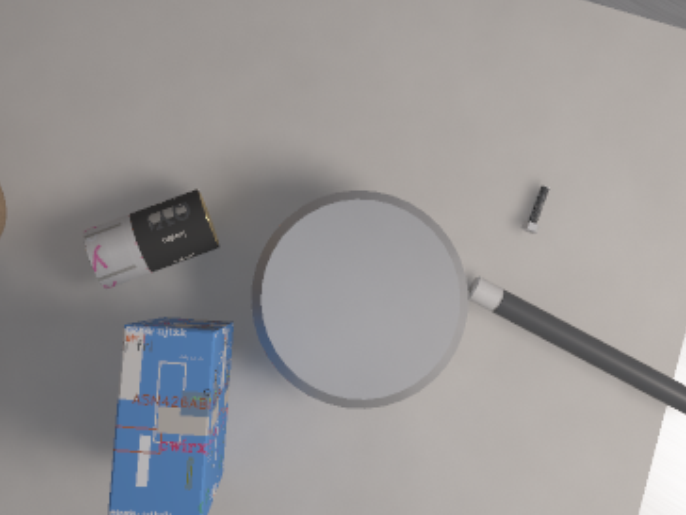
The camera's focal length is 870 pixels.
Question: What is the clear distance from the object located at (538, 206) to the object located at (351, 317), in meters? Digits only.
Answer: 0.035

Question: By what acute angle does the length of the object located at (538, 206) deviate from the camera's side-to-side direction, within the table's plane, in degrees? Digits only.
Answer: 68

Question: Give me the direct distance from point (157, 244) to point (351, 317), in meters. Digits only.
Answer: 0.083

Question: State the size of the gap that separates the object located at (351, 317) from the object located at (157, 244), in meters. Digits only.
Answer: 0.018

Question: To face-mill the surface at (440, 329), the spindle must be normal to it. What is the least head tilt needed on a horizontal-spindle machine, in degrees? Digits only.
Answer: 90

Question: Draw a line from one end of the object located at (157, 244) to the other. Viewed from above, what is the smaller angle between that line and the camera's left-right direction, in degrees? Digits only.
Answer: 21

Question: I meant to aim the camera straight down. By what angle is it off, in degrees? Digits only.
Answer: 4

